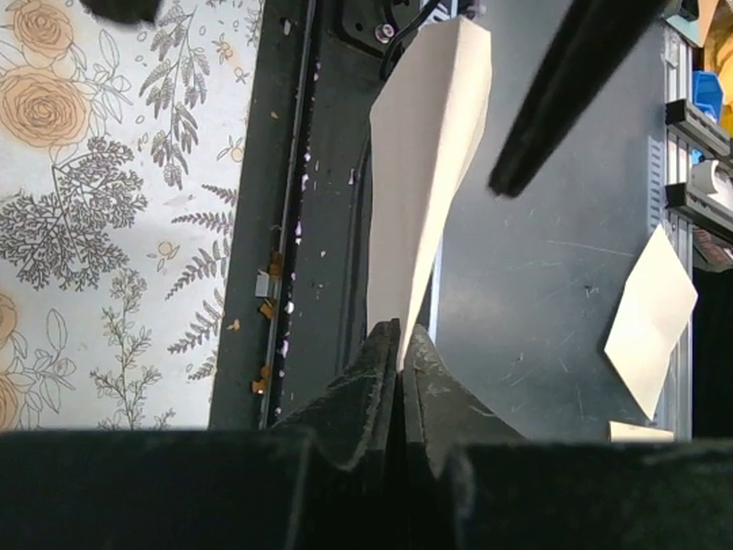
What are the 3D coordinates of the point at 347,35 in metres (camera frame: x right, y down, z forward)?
(-0.013, -0.168, 0.408)

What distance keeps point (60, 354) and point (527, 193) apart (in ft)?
1.298

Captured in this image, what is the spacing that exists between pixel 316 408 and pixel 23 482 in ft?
0.196

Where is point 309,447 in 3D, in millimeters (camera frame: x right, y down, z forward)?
(-4, 11, 39)

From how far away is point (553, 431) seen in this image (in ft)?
1.754

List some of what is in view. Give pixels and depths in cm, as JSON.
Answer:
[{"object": "letter", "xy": [420, 163], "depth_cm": 11.6}]

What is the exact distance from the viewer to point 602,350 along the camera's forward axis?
591mm

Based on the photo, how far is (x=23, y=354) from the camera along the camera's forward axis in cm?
28.9

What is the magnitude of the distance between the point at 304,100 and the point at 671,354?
1.801 feet

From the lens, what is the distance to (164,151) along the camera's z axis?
0.335 metres

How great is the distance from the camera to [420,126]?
0.381 ft

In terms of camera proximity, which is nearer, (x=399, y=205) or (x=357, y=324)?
(x=399, y=205)

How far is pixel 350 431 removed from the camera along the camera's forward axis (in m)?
0.081

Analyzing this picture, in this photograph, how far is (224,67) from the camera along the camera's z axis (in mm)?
359

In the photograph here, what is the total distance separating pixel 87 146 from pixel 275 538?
1.055 feet

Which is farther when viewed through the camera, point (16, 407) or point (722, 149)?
point (722, 149)

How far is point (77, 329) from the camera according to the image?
0.304m

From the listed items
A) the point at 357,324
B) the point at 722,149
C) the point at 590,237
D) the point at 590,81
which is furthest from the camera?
the point at 722,149
